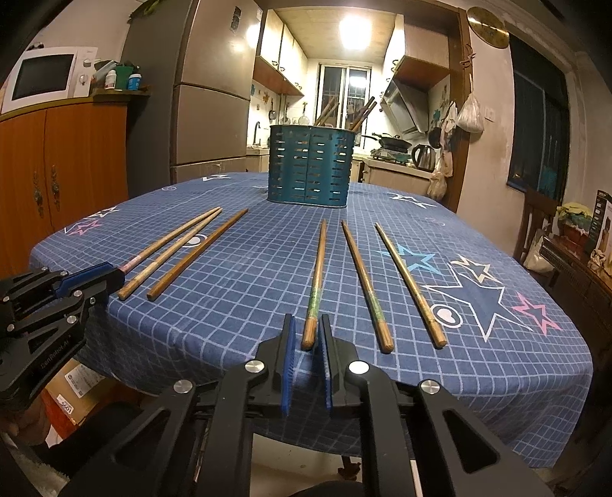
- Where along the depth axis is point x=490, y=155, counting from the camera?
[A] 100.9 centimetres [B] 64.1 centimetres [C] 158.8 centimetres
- A
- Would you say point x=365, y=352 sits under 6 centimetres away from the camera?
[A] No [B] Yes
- A
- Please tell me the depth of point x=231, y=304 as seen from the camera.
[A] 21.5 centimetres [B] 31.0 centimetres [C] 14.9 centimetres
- C
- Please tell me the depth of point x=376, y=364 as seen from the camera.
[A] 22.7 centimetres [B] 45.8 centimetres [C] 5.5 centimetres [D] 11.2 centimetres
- D
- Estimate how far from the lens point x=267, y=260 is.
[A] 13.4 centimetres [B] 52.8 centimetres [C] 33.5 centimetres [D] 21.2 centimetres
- D
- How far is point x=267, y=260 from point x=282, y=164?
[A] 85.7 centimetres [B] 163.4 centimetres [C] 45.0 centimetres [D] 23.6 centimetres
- D
